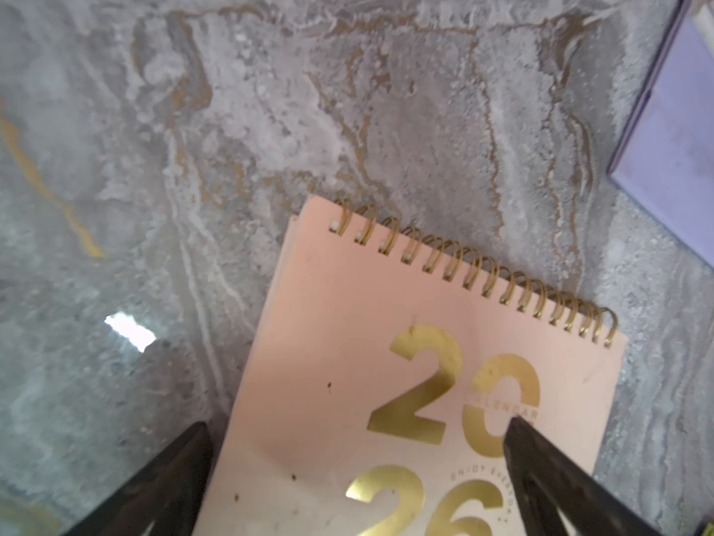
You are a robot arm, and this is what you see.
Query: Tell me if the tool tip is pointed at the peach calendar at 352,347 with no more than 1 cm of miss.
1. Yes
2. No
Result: 2
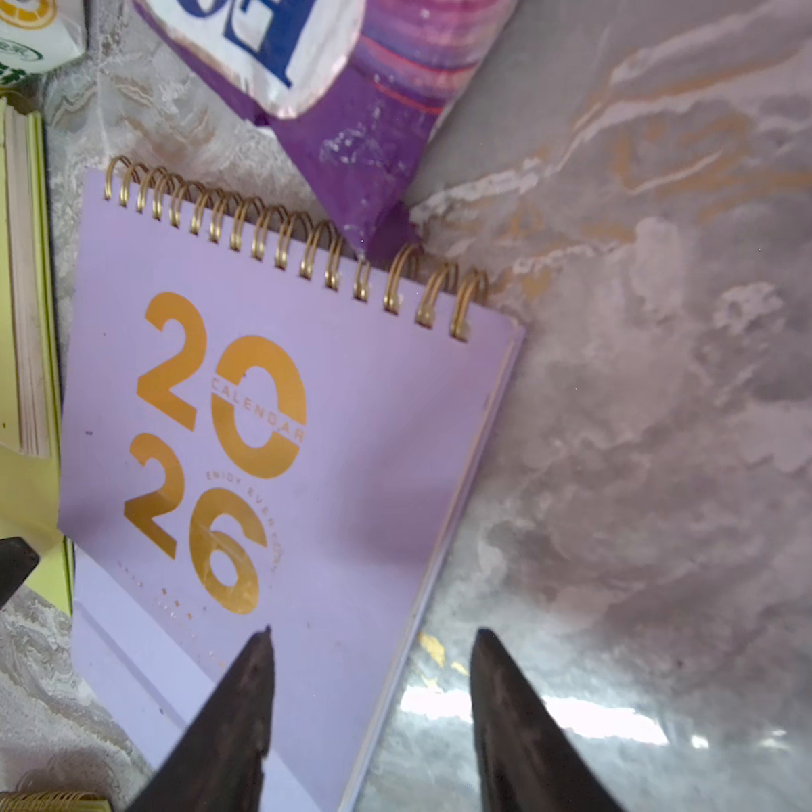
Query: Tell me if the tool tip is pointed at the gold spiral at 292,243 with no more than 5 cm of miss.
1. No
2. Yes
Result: 1
